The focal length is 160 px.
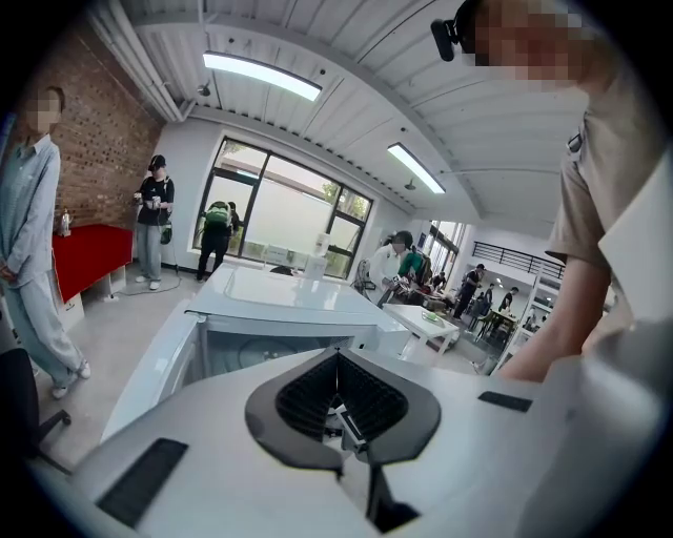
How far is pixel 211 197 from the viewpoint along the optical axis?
2.302 meters

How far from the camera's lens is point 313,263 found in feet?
9.438

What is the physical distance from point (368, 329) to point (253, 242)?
3135mm

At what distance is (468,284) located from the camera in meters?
3.458

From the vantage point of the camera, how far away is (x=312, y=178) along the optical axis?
3.028 meters

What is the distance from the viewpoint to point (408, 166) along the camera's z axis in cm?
176.5

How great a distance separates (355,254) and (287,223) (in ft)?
6.004

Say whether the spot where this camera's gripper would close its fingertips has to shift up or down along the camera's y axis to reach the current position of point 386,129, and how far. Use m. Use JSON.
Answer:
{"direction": "up", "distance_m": 1.935}

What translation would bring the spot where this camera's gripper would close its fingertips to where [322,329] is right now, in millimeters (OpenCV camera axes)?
(-31, 54, 172)

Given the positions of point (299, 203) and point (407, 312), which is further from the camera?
point (299, 203)

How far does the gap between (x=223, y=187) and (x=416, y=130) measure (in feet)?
10.186

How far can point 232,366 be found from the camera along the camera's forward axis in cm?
31.4

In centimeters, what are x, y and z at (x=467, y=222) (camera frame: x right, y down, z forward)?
(278.4, -103.1, 270.9)

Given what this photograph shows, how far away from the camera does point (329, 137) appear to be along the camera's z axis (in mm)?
2175

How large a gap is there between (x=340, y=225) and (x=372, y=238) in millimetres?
812

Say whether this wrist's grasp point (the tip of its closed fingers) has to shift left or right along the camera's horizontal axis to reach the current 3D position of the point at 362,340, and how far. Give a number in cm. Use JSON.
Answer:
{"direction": "right", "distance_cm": 5.3}

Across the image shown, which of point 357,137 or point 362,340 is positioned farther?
point 357,137

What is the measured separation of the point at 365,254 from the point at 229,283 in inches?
136.74

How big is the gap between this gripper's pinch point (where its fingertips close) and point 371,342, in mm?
262

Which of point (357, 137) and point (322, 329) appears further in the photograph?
point (357, 137)

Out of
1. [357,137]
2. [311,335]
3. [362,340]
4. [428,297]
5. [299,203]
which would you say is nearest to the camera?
[311,335]

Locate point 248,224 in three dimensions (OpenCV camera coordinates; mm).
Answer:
(-1641, -893, 2757)

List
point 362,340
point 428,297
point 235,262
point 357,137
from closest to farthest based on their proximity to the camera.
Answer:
point 362,340, point 357,137, point 235,262, point 428,297

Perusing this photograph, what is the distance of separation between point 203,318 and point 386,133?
8.668 feet

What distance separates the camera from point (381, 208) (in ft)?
11.806

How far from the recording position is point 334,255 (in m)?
3.848

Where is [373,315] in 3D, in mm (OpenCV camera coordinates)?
(98, 114, 389)
